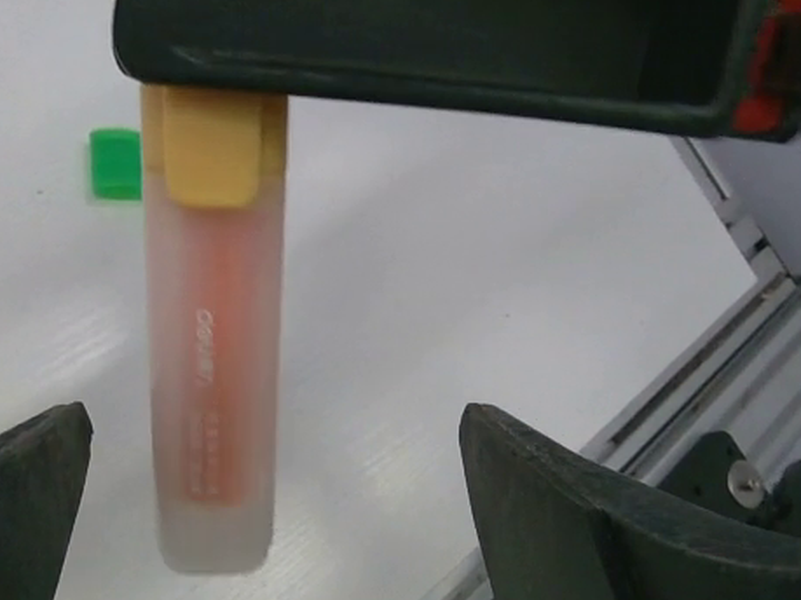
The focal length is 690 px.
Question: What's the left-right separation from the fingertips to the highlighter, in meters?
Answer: 0.008 m to the left

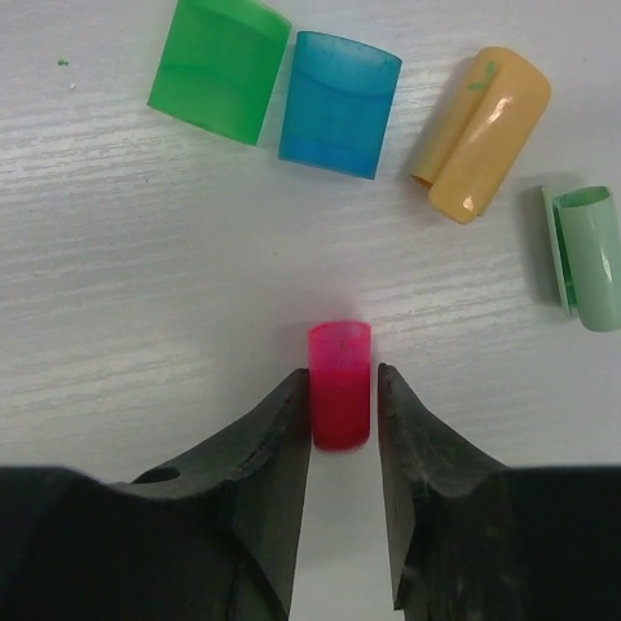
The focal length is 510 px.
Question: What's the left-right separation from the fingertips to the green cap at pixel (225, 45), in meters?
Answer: 0.026 m to the left

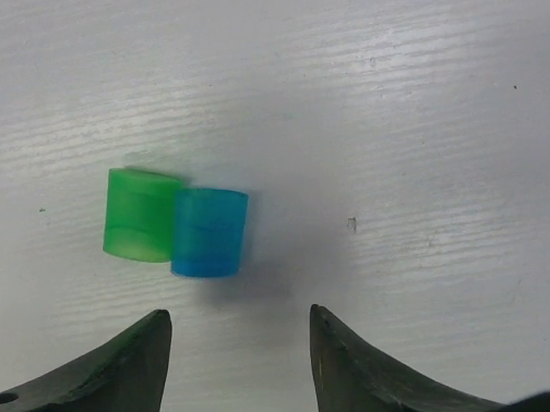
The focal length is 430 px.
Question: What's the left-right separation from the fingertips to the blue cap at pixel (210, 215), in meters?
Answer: 0.010 m to the left

